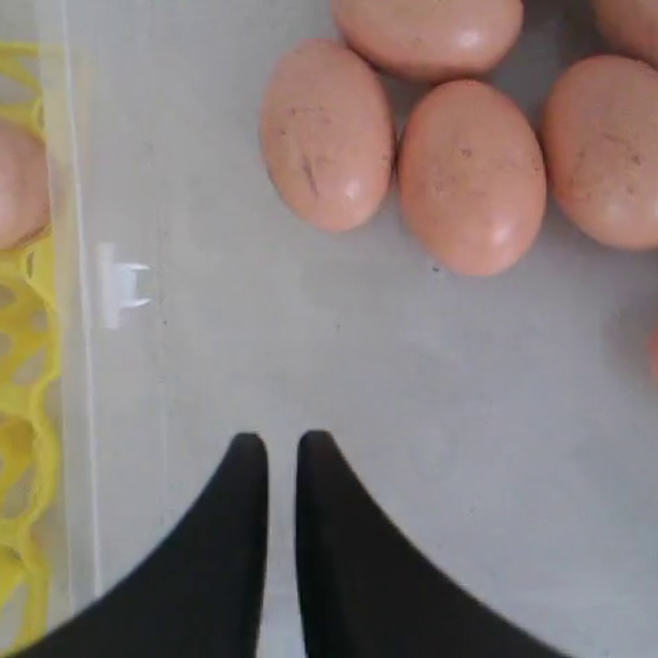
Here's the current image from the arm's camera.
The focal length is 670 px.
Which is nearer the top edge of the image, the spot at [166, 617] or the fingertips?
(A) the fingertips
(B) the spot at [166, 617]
A
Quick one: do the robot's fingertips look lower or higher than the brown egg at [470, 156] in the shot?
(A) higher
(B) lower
B
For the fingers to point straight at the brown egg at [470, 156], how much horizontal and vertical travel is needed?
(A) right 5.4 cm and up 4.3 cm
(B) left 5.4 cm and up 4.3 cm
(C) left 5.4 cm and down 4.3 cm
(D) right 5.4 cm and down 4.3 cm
A
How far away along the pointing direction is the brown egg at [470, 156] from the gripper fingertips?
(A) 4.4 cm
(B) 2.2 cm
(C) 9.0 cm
C
